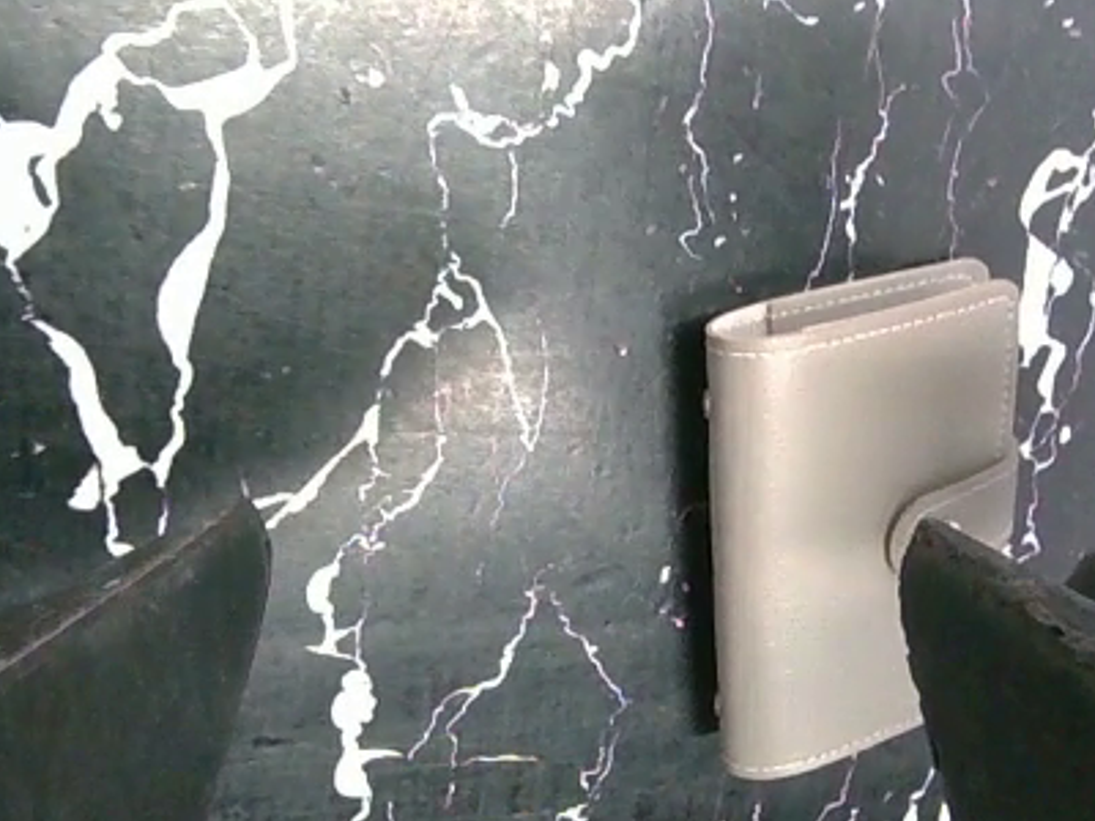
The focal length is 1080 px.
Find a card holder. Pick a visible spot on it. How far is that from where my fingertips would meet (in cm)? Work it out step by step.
Where the fingertips would meet: at (577, 543), depth ≈ 14.9 cm
Card holder: at (863, 398), depth ≈ 21.6 cm
Ahead = object depth - fingertip depth = 21.6 - 14.9 = 6.7 cm
Right of the fingertips ≈ 5.7 cm
Down from the fingertips ≈ -2.1 cm
Total distance = √(ahead² + right² + down²) = √(6.7² + 5.7² + (-2.1)²) = 9.0 cm
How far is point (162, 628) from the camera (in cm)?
11.6
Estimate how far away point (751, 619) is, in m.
0.226
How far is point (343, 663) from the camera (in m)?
0.206
